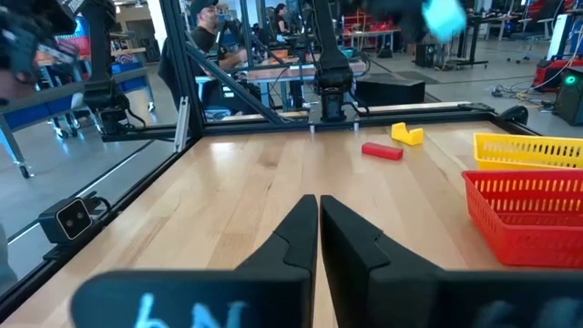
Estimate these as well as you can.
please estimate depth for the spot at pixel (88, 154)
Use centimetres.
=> 311.7 centimetres
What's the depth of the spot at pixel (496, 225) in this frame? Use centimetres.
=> 29.4 centimetres
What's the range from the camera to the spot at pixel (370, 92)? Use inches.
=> 104.1 inches
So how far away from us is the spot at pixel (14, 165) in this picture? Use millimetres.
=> 2940 millimetres
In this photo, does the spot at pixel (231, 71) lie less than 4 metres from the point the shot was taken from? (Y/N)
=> Y
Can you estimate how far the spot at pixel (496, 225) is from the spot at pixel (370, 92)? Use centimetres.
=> 250.2 centimetres
